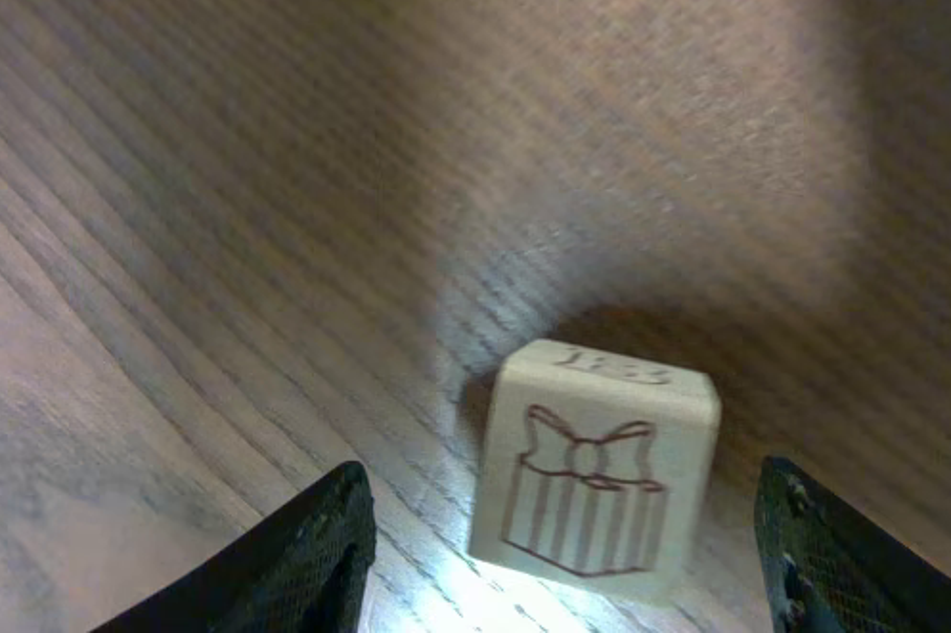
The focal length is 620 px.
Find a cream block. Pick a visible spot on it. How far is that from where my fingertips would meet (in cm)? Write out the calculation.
Where the fingertips would meet: at (551, 514), depth ≈ 9.5 cm
Cream block: at (597, 490), depth ≈ 8.8 cm
Forward = object depth - fingertip depth = 8.8 - 9.5 = -0.7 cm
Right of the fingertips ≈ 0.7 cm
Down from the fingertips ≈ -0.6 cm
Straight-line distance = √(forward² + right² + down²) = √((-0.7)² + 0.7² + (-0.6)²) = 1.2 cm
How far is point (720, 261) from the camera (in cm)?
11.0
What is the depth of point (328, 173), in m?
0.122
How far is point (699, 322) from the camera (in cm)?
11.0
